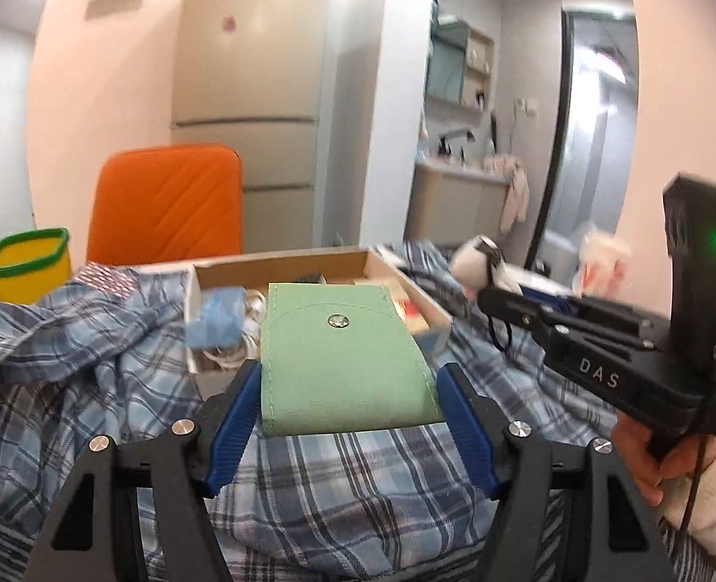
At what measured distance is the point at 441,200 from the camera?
1.472 m

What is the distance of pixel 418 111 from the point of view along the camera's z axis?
1.187m

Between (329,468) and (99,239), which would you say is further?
(99,239)

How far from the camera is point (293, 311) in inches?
5.53

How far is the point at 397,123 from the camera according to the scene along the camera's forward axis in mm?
1182

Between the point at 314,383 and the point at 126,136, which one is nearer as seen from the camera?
the point at 314,383

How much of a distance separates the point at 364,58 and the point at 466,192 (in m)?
0.850

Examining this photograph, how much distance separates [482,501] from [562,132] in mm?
2092

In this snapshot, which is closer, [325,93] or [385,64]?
[385,64]

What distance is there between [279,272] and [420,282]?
0.185 metres

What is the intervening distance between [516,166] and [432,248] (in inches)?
59.81

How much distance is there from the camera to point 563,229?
2.876m

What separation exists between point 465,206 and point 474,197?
7.6 cm

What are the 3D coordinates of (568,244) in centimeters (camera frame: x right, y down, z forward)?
(170.2, -36.1, 207.9)

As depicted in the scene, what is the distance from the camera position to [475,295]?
0.618 feet

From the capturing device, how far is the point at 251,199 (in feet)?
3.327

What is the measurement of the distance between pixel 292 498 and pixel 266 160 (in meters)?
1.029

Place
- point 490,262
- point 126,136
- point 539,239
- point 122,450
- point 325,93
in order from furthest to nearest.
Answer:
point 539,239 > point 325,93 > point 126,136 > point 490,262 > point 122,450

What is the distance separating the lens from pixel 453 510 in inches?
6.19

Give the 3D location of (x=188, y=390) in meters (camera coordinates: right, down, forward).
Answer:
(-0.145, 0.087, 0.229)

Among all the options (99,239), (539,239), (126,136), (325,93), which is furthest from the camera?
(539,239)

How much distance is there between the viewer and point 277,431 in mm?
102

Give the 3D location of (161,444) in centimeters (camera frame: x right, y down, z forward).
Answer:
(-5.0, 4.0, 6.1)
